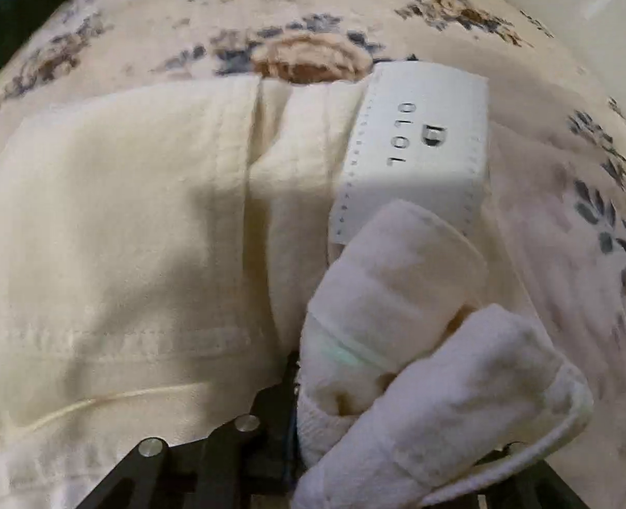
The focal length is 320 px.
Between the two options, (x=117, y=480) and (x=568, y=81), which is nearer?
(x=117, y=480)

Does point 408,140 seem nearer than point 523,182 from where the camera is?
Yes

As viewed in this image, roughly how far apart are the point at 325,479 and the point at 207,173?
10.0 centimetres

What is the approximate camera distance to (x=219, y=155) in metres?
0.107

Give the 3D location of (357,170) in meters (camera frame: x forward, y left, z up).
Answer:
(0.094, -0.013, 0.026)

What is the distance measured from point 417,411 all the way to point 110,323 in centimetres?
10.5

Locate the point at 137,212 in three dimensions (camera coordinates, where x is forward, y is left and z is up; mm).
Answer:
(104, 65, 17)

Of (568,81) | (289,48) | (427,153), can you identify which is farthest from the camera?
(568,81)

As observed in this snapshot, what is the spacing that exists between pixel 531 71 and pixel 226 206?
1.135 feet

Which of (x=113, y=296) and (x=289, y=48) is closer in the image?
(x=113, y=296)

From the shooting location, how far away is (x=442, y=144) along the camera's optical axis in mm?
87

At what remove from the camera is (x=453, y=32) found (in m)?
0.248

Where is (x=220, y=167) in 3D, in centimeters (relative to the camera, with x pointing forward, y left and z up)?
(10.6, 3.2, 3.1)

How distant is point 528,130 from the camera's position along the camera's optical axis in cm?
19.4

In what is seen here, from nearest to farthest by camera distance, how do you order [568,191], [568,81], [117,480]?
[117,480] → [568,191] → [568,81]

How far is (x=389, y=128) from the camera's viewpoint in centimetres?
9.5

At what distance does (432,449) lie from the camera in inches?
1.82

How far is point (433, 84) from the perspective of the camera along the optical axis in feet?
0.317

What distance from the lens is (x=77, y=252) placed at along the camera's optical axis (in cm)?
10.2

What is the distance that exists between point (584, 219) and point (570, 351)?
3.84 inches

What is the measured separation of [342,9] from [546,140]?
0.224 metres

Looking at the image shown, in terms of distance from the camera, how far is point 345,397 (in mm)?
66

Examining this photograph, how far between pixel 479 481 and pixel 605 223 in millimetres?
225
